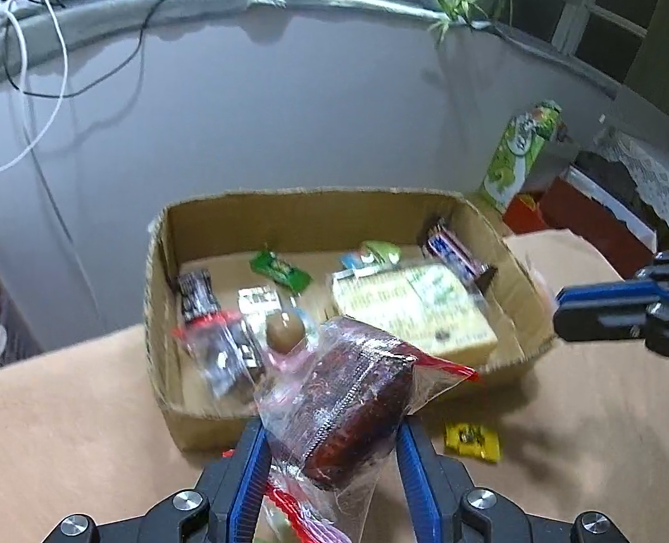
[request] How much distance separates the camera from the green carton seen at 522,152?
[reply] 82.4 cm
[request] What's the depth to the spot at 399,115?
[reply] 70.3 cm
